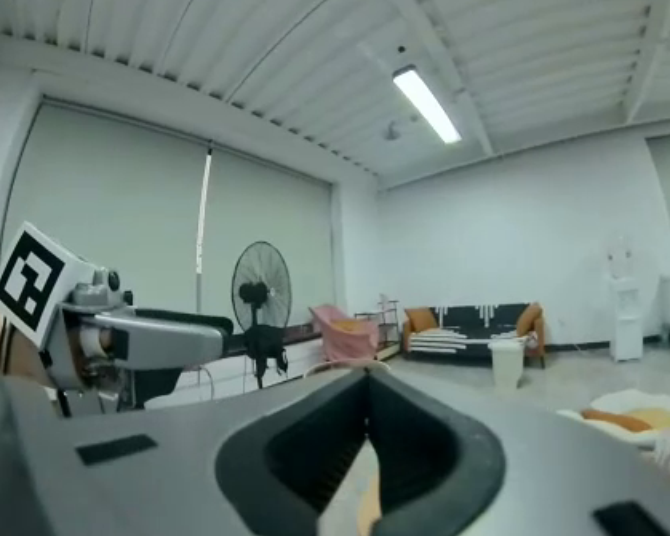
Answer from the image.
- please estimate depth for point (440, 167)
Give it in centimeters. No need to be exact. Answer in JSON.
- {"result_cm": 316}
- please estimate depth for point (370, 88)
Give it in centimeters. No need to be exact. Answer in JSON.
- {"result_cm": 196}
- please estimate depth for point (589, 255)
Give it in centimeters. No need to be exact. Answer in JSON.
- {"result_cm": 194}
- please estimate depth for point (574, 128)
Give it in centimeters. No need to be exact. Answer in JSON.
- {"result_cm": 181}
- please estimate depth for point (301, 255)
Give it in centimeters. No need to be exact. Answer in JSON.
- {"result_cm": 308}
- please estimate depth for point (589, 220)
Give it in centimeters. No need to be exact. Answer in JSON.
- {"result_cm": 192}
